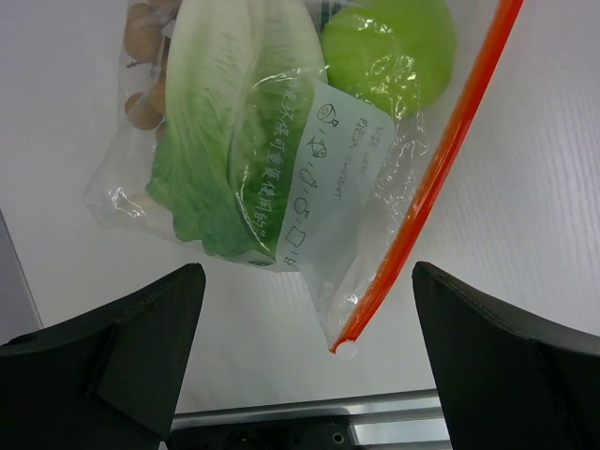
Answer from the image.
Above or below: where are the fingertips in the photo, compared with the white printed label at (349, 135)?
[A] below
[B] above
A
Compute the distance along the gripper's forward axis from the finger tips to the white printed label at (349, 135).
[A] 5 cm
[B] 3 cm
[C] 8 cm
C
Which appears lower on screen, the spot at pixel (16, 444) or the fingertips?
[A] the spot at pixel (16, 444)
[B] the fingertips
A
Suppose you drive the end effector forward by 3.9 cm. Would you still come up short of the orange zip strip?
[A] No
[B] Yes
B
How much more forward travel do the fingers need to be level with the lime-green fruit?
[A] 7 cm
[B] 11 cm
B
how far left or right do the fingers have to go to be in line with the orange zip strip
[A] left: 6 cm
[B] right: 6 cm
B
